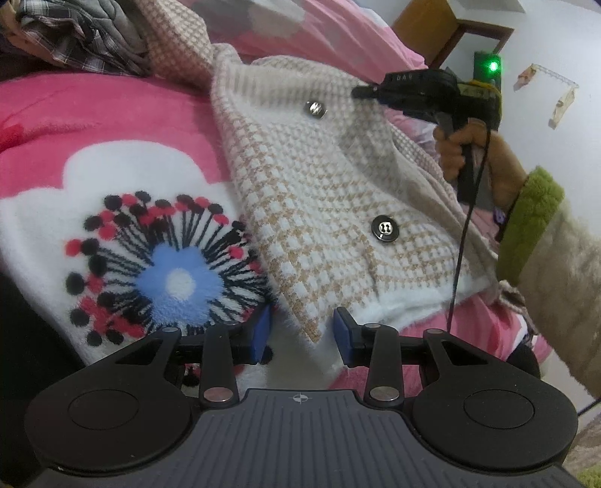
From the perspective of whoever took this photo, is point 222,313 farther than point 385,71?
No

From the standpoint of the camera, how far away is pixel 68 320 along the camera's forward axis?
0.100 m

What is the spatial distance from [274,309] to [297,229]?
0.050m

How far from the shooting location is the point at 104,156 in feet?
0.484

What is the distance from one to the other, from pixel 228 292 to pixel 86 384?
0.096 metres

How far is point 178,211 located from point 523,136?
6.498 feet

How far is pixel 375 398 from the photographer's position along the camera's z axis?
2.43 inches

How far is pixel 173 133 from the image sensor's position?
213 mm

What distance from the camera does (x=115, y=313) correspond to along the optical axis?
0.378ft

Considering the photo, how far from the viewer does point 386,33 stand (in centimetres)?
56.4

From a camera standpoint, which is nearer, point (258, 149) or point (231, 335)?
point (231, 335)

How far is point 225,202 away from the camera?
0.604ft

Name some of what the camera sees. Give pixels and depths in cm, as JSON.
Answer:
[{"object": "pink flowered blanket", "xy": [94, 124], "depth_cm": 16.2}]

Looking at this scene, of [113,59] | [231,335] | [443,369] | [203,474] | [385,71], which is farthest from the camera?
[385,71]

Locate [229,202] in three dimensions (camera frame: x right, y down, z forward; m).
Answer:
(-0.048, -0.031, 0.186)

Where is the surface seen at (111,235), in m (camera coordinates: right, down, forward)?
(-0.098, -0.006, 0.123)

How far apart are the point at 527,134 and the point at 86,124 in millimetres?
2026

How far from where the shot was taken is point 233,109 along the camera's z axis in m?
0.233
